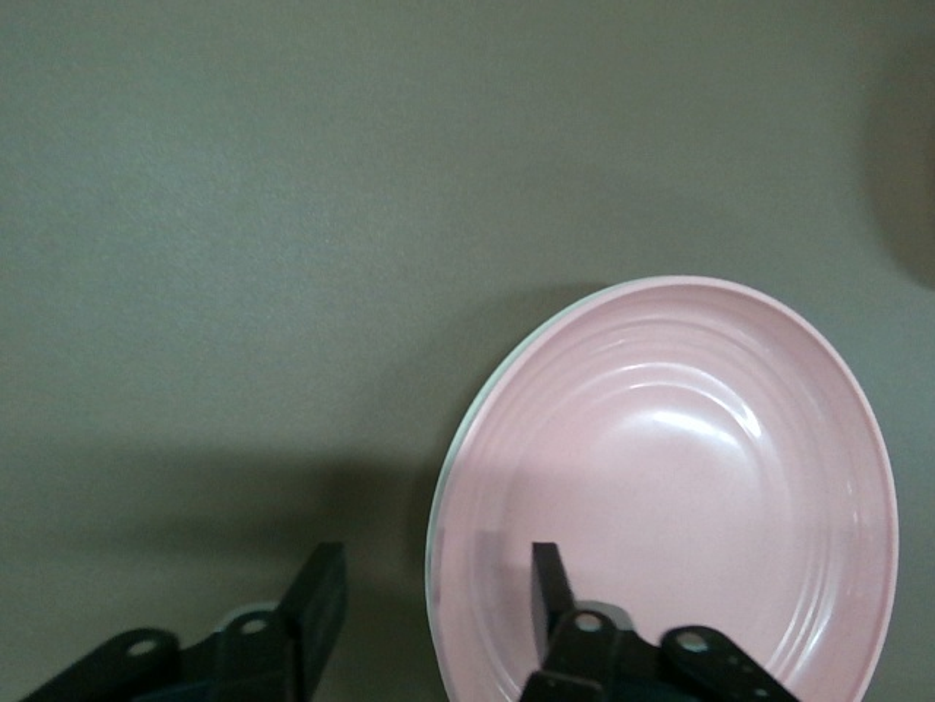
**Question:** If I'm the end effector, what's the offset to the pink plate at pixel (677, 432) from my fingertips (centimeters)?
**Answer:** You'd move 9.3 cm to the right, 2.6 cm up and 6.7 cm forward.

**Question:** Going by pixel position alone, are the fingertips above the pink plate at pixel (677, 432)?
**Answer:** No.

